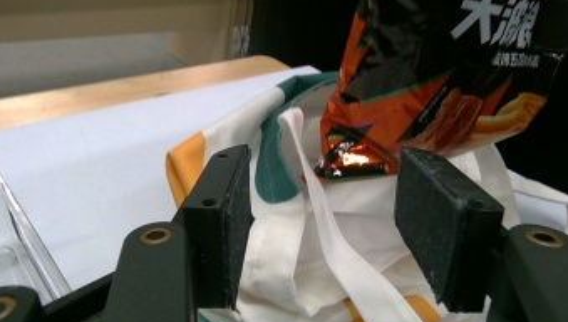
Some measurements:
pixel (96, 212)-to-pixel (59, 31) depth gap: 106.6 centimetres
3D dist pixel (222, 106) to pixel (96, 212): 20.9 centimetres
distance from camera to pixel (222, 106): 44.3 centimetres
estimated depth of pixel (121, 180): 30.9 centimetres
